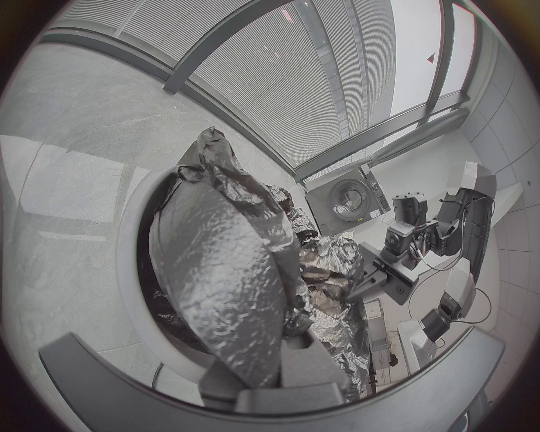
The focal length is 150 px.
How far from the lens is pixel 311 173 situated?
151.7cm

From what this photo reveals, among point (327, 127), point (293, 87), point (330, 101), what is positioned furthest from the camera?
point (327, 127)

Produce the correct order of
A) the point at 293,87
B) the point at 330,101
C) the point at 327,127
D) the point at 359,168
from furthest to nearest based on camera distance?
the point at 359,168, the point at 327,127, the point at 330,101, the point at 293,87

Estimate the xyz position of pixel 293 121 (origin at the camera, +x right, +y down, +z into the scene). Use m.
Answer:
(0.181, -0.717, 0.969)

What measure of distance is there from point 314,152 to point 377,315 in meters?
2.159

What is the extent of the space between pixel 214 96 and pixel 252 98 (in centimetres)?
22.2

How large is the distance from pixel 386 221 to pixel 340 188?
79.9 cm

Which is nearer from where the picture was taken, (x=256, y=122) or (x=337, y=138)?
(x=256, y=122)

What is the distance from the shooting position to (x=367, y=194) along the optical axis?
4.258 ft

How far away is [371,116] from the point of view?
1.012 meters

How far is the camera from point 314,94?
0.759 meters

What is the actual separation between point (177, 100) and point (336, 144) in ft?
4.707

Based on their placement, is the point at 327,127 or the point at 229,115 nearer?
the point at 229,115

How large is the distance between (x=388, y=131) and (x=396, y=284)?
1.666 metres

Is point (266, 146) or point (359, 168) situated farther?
point (359, 168)

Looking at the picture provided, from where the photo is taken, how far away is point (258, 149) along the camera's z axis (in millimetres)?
1008

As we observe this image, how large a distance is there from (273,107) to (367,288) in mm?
1040

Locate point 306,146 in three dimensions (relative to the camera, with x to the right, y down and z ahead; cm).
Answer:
(34.6, -67.4, 127.6)

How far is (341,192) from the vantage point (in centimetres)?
143.7

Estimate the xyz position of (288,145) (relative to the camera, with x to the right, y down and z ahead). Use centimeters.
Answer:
(16.5, -63.7, 121.5)

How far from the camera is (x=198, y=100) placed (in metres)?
0.570

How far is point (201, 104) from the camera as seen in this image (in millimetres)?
597

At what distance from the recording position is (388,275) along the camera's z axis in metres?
0.154
